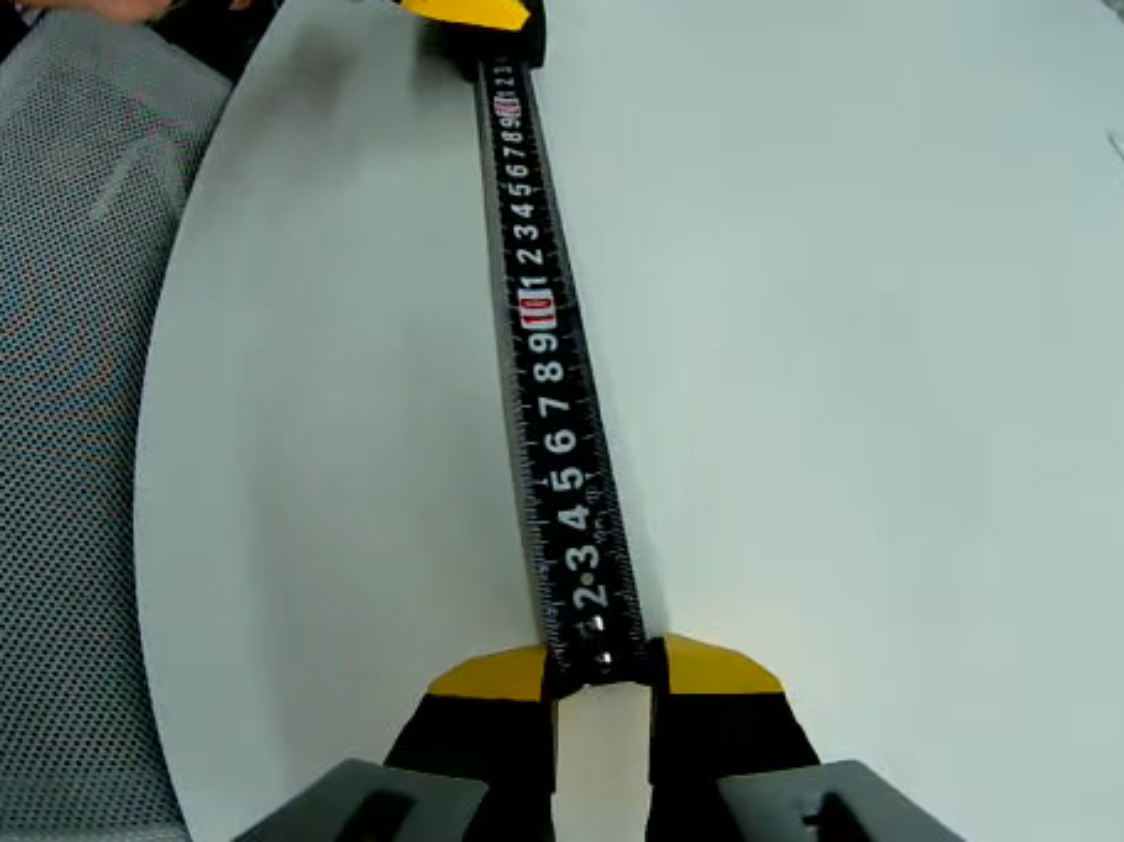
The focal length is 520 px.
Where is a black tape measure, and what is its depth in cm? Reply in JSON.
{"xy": [576, 539], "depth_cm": 11.6}
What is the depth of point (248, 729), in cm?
11.7
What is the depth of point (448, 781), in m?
0.05
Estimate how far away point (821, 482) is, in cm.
13.8
